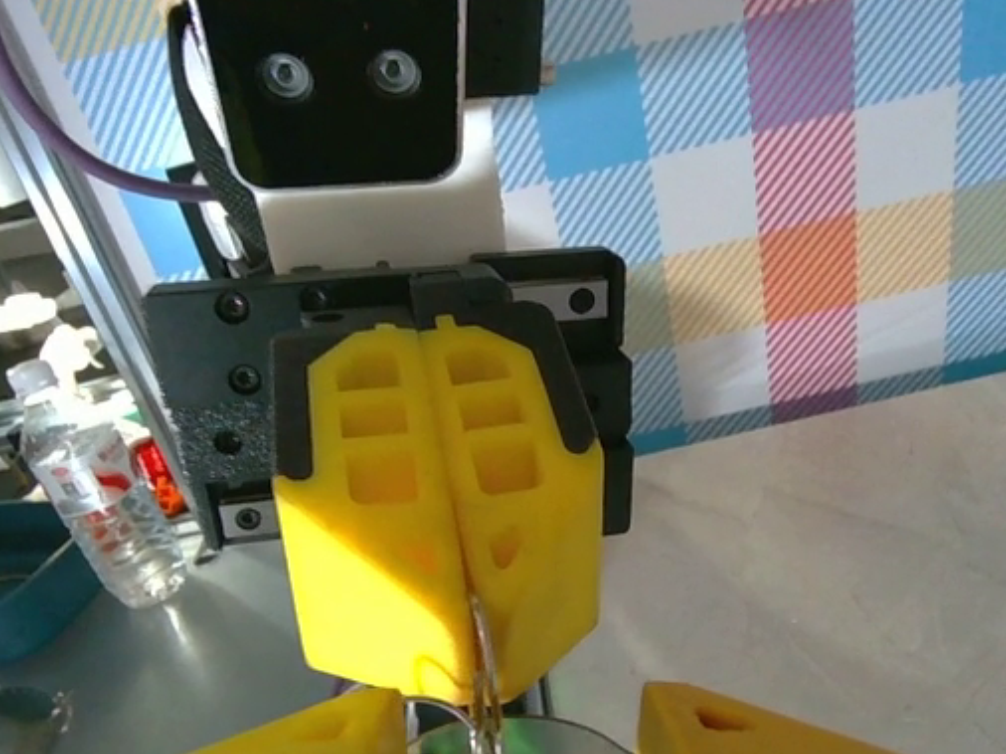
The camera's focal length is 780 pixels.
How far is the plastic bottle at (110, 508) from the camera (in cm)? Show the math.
Actual size ≈ 23.1 cm
Opposite edges: (20, 367), (168, 598)
Size in the image = √((168 - 20)² + (598 - 367)²) = 274 px
Depth = focal length × actual size / size in the image = 780 × 23.1 / 274 = 65.8 cm
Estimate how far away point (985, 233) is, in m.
0.708
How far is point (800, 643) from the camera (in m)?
0.498
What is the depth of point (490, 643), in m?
0.101
